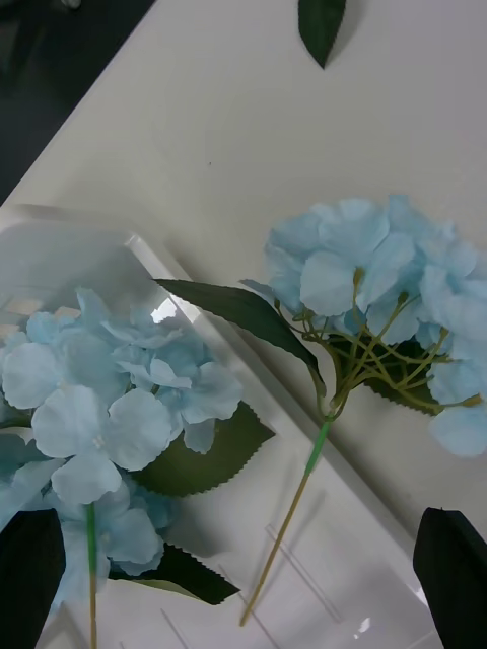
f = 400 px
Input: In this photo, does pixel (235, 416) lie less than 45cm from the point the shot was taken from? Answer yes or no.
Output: yes
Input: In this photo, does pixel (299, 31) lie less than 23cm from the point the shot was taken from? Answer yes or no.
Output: no
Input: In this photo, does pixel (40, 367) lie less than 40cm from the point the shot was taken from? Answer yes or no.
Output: yes
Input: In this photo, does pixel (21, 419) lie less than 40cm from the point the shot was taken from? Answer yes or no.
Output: yes
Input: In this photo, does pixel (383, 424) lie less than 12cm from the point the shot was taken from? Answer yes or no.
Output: no
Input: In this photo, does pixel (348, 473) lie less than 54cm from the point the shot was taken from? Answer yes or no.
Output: yes
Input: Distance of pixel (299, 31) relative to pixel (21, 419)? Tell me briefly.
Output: Somewhere around 32.8cm.
